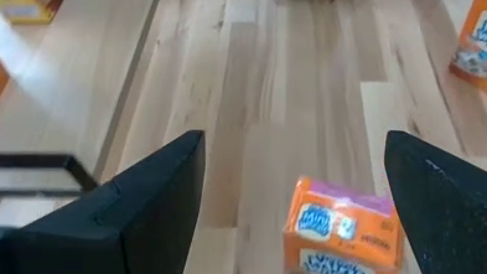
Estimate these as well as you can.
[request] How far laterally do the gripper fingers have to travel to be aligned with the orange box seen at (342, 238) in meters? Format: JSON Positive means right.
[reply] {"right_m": 0.037}
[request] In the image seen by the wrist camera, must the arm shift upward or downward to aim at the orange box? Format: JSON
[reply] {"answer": "down"}
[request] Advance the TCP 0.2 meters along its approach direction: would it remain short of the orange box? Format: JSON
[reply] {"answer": false}
